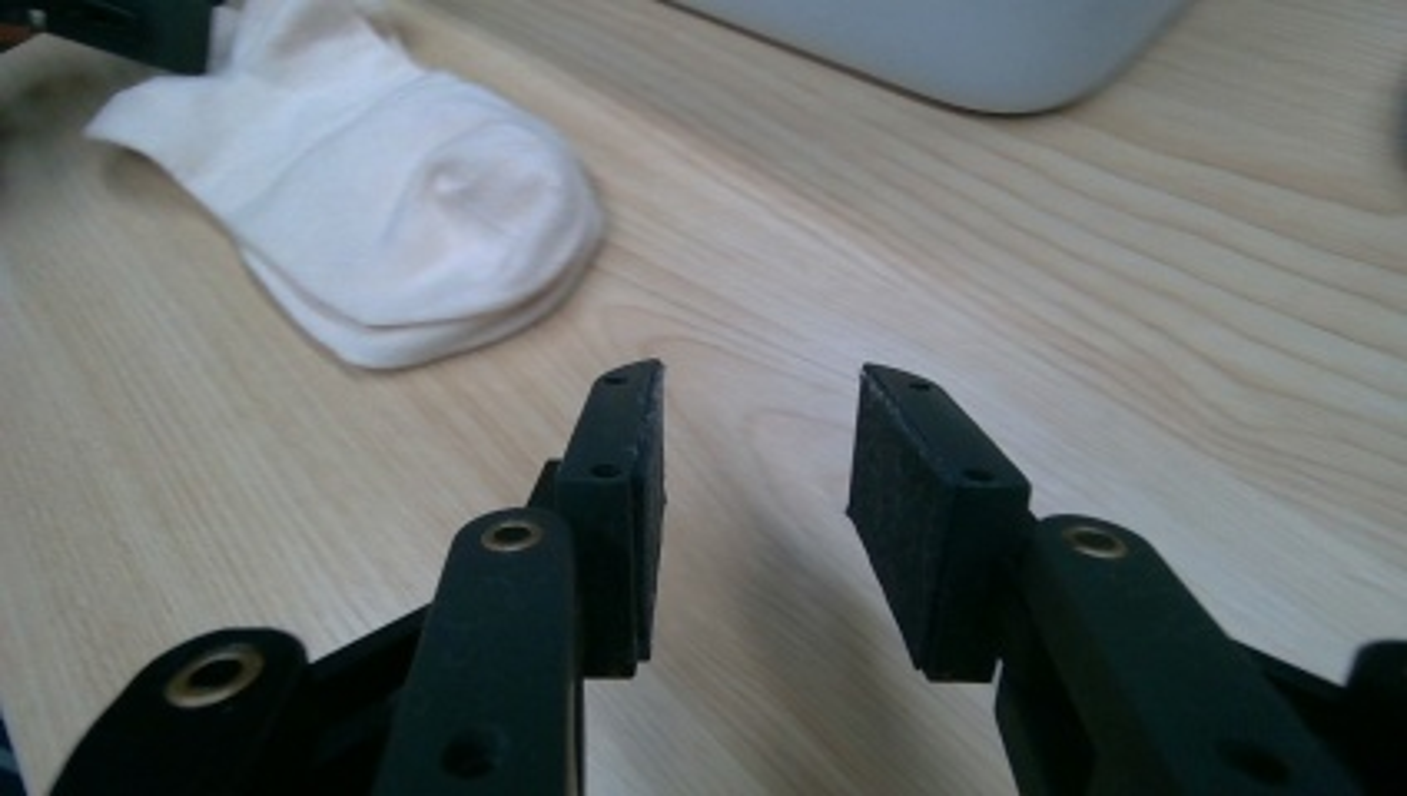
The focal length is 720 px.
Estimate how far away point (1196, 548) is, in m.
0.116
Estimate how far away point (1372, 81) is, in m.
0.162
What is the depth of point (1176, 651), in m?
0.055
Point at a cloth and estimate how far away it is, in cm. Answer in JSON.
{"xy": [396, 197], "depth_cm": 18.0}
